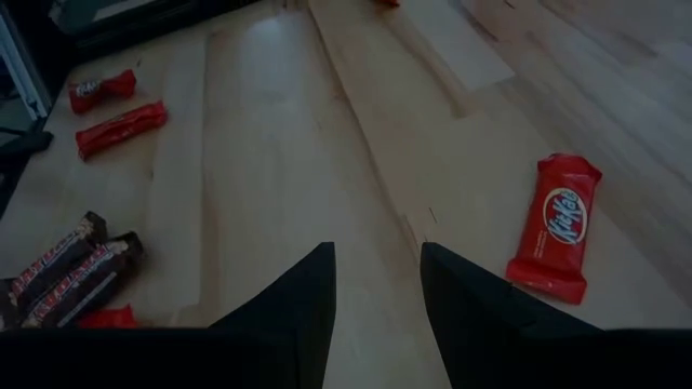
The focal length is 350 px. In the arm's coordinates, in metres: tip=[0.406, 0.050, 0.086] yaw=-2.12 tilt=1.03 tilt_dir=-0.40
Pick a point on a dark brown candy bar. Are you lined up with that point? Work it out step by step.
Dark brown candy bar: pixel (37, 280)
Spot straight below the gripper: (414, 340)
Gap right in the image ≈ -0.251 m
Gap up in the image ≈ 0.048 m
Image right, in the arm's axes = (cos(yaw), sin(yaw)) = (cos(-2.12), sin(-2.12)) = (-0.522, -0.853)
Image up, in the arm's axes = (-sin(yaw), cos(yaw)) = (0.853, -0.522)
Move = gap right · image right + gap up · image up = -0.251 · (-0.522, -0.853) + 0.048 · (0.853, -0.522) = (0.172, 0.189) m
Goal = tip + move = (0.406, 0.050) + (0.172, 0.189) = (0.578, 0.239) m
Length of the move = √(0.172² + 0.189²) = 0.256 m
Lined up (within 0.02 m)? 0.256 ≥ 0.02, so no
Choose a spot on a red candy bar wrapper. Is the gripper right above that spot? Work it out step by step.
Red candy bar wrapper: pixel (544, 268)
Spot straight below the gripper: (414, 340)
Gap right in the image ≈ 0.071 m
Gap up in the image ≈ 0.031 m
Image right, in the arm's axes = (cos(yaw), sin(yaw)) = (cos(-2.12), sin(-2.12)) = (-0.522, -0.853)
Image up, in the arm's axes = (-sin(yaw), cos(yaw)) = (0.853, -0.522)
Move = gap right · image right + gap up · image up = 0.071 · (-0.522, -0.853) + 0.031 · (0.853, -0.522) = (-0.011, -0.077) m
Goal = tip + move = (0.406, 0.050) + (-0.011, -0.077) = (0.395, -0.027) m
Length of the move = √((-0.011)² + (-0.077)²) = 0.078 m
Lined up (within 0.02 m)? 0.078 ≥ 0.02, so no
